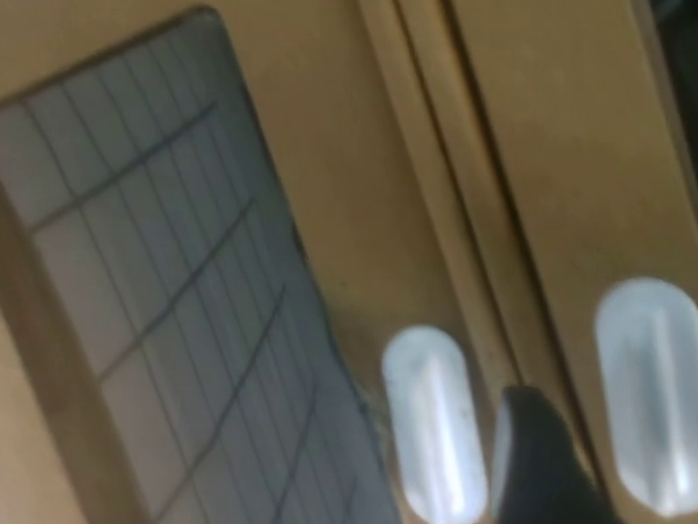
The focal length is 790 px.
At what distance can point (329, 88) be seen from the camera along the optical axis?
141 millimetres

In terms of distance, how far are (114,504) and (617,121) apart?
0.457 feet

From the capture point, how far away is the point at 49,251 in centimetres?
18.4

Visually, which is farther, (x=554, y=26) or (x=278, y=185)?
(x=278, y=185)

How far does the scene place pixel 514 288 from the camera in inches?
5.48

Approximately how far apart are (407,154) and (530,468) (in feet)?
0.221

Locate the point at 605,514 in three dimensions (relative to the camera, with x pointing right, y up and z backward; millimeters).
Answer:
(25, -25, -78)

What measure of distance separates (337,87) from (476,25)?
1.02 inches

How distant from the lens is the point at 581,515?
0.254 ft

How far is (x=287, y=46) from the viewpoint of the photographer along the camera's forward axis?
14.1cm

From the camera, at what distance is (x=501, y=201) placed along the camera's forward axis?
0.136 m

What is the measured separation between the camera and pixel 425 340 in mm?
145

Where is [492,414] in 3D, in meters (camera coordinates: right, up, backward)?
(0.027, -0.029, -0.147)

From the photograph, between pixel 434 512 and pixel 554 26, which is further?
pixel 434 512

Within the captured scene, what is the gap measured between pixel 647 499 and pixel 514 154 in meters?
0.062

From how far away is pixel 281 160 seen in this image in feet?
0.484

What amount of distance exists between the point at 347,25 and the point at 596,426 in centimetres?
8.2

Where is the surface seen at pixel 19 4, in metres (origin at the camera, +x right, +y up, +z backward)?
(-0.065, 0.051, -0.160)

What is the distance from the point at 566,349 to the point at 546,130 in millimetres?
38

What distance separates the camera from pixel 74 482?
0.598 ft

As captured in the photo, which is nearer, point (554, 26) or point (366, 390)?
point (554, 26)
